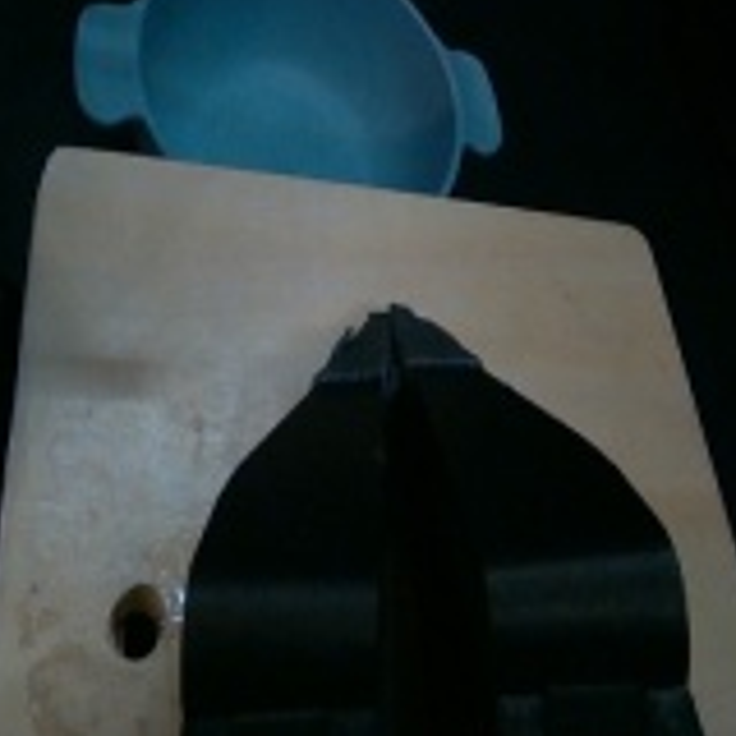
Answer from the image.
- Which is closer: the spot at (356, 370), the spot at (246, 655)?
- the spot at (246, 655)
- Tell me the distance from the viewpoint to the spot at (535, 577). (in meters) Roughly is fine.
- 0.07 m
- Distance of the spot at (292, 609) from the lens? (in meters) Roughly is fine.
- 0.07 m
